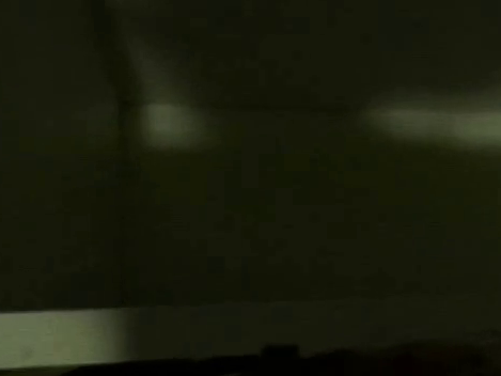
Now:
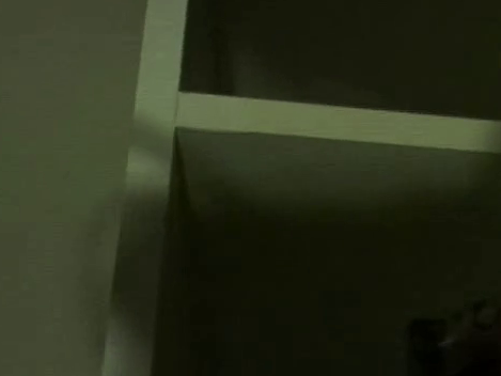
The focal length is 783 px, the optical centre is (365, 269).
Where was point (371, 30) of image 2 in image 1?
out of view
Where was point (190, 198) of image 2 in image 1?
out of view
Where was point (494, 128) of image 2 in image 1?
out of view
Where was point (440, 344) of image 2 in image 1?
on the gripper
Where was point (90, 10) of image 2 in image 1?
out of view
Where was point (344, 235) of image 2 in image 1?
out of view
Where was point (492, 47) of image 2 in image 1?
out of view
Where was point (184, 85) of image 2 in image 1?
out of view
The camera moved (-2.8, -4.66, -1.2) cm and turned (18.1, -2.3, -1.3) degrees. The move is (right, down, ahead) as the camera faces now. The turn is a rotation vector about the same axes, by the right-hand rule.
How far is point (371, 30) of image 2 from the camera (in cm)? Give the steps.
In image 1: out of view, so can't triangulate
Depth by eye: about 47.2 cm
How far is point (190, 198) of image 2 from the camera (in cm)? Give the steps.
In image 1: out of view, so can't triangulate
Depth by eye: about 28.6 cm
